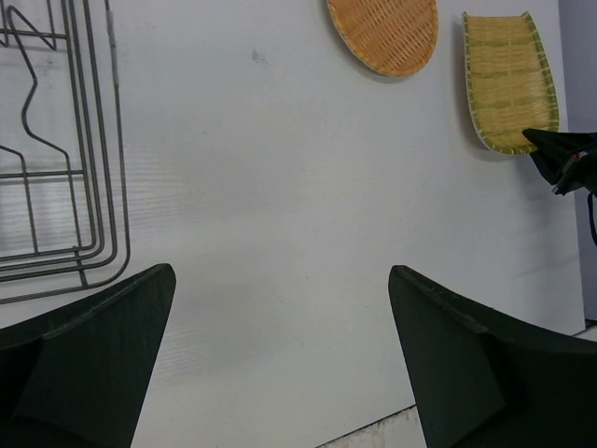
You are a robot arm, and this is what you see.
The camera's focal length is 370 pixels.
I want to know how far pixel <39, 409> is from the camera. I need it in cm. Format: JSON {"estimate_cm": 7.2}
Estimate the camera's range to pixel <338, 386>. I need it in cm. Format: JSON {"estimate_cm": 42.4}
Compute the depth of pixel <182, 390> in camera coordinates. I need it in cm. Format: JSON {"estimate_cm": 34.6}
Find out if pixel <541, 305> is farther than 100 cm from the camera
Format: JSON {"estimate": false}
